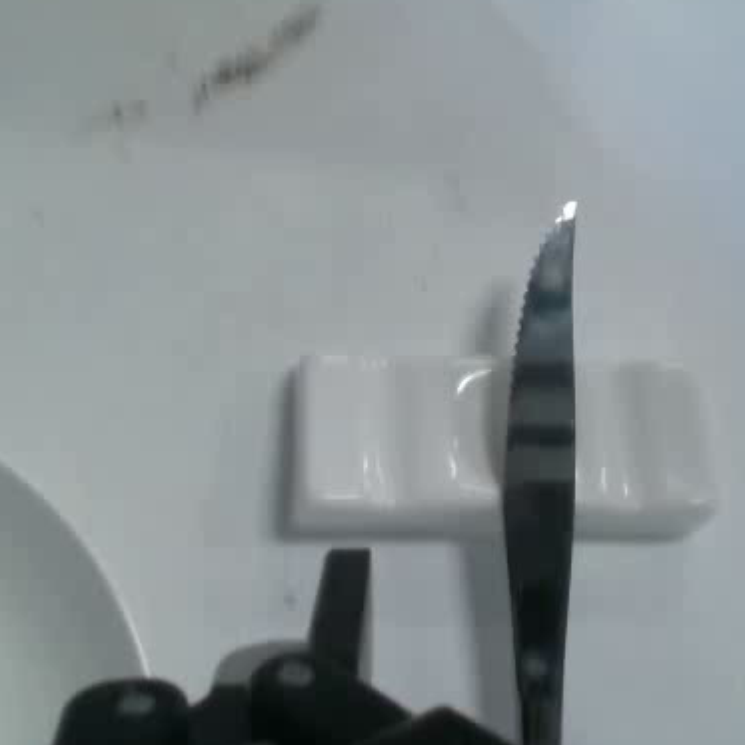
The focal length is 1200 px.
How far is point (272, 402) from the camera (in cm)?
32.1
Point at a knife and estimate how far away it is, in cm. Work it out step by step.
Pixel: (538, 502)
Opposite edges: (504, 484), (574, 484)
Apparent size = 574 - 504 = 70 px
True size ~ 1.8 cm
Distance = focal length * true size / apparent size = 1200 * 1.8 / 70 = 30.9 cm
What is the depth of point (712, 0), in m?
0.373
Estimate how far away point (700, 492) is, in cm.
30.9
